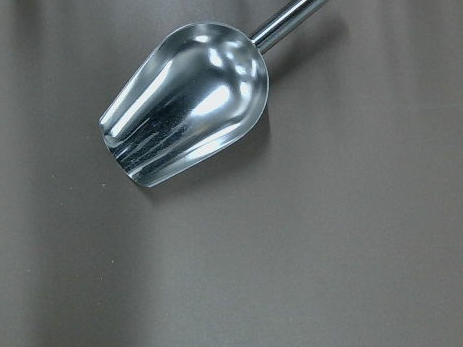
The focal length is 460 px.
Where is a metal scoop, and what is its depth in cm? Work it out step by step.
Location: (195, 96)
Endpoints: (194, 24), (266, 96)
Size in pixels = sqrt((266 - 194)**2 + (96 - 24)**2) = 102 px
Actual size ~ 7.8 cm
Depth = focal length * actual size / size in pixels = 460 * 7.8 / 102 = 35.2 cm
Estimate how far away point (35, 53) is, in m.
0.40
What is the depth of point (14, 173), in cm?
38.5
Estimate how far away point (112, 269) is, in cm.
37.3
